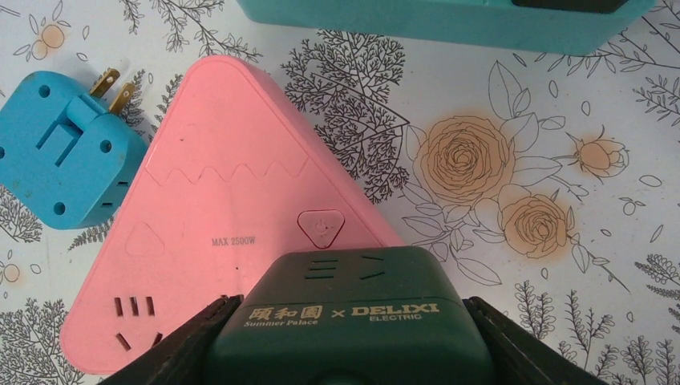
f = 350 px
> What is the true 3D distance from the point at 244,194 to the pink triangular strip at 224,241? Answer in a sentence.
The distance from the point at 244,194 to the pink triangular strip at 224,241 is 18 mm.
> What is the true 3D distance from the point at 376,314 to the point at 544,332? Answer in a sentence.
The distance from the point at 376,314 to the point at 544,332 is 115 mm.
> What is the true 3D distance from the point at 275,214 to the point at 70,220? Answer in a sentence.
The distance from the point at 275,214 to the point at 70,220 is 106 mm.
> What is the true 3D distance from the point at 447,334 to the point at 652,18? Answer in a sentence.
The distance from the point at 447,334 to the point at 652,18 is 167 mm.
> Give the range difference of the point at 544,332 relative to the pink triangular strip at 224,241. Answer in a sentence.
In this image, the point at 544,332 is behind the pink triangular strip at 224,241 by roughly 25 mm.
